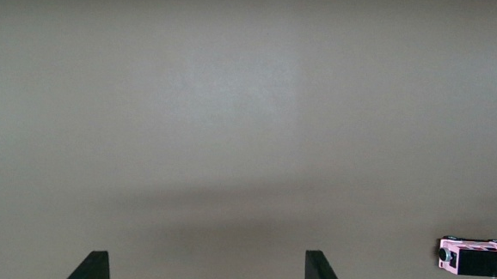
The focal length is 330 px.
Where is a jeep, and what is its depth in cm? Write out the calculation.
Position in the image: (469, 257)
Opposite edges: (468, 275), (471, 240)
Span in the image = sqrt((471 - 468)**2 + (275 - 240)**2) = 35 px
Real span ~ 5.6 cm
Distance from the camera = focal length * real span / span in the image = 330 * 5.6 / 35 = 52.8 cm
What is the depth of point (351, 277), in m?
0.581
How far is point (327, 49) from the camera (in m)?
0.584
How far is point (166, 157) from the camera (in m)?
0.581
